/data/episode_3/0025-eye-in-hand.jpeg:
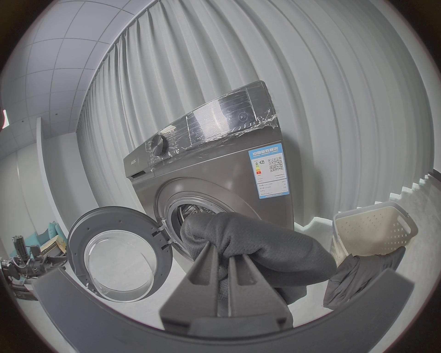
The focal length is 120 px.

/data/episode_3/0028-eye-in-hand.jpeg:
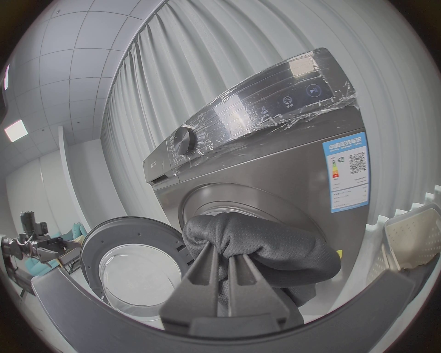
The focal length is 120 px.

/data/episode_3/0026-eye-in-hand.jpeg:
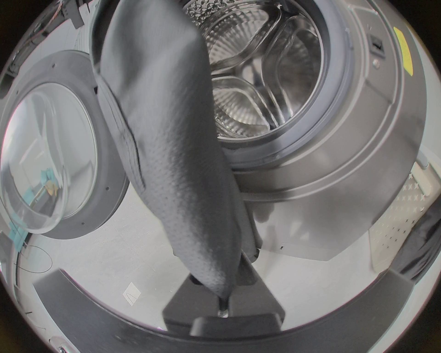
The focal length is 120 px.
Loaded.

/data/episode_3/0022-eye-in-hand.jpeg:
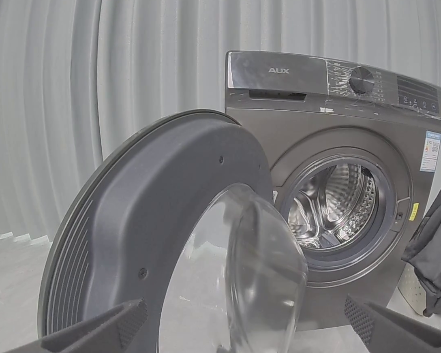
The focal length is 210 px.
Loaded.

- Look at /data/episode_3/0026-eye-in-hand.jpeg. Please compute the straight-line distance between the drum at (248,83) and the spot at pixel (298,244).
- About 478mm apart.
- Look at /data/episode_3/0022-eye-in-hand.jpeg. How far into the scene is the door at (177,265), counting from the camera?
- The camera is 167mm from the door at (177,265).
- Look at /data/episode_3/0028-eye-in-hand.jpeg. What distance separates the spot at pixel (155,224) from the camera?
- Its depth is about 345mm.
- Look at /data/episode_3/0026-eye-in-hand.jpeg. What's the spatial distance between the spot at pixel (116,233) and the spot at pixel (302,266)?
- The distance is about 825mm.
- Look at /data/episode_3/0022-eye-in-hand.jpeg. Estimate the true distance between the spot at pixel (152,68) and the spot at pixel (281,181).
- They're about 813mm apart.
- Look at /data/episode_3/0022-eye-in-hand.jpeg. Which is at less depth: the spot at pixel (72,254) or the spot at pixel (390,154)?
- Looks like the spot at pixel (72,254).
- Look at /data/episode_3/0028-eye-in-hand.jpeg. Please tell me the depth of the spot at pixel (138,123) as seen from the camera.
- 1218mm.
